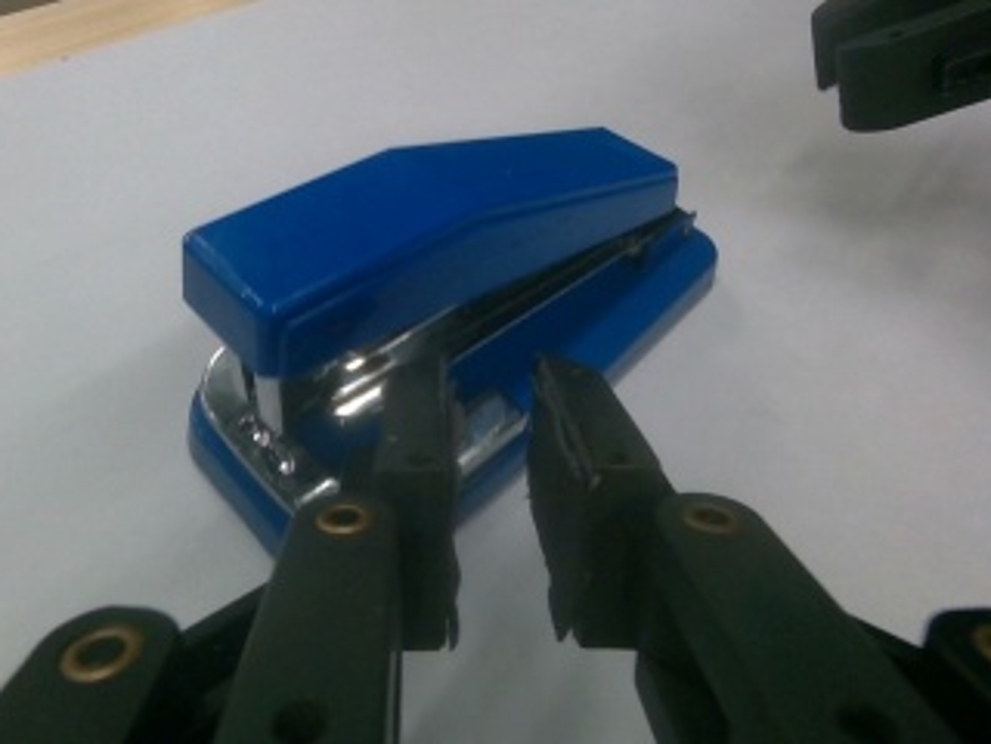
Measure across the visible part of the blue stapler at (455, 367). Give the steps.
Real size ≈ 6.6 cm
Endpoints: (416, 148), (480, 499)
Size in pixels = √((480 - 416)² + (499 - 148)²) = 357 px
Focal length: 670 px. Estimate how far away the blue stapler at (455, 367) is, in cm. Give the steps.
Depth = focal length × real size / size in pixels = 670 × 6.6 / 357 = 12.4 cm
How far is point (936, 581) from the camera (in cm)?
13.0
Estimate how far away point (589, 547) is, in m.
0.08
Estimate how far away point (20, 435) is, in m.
0.14
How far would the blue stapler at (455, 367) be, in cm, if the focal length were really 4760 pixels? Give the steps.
Depth = focal length × real size / size in pixels = 4760 × 6.6 / 357 = 88.0 cm
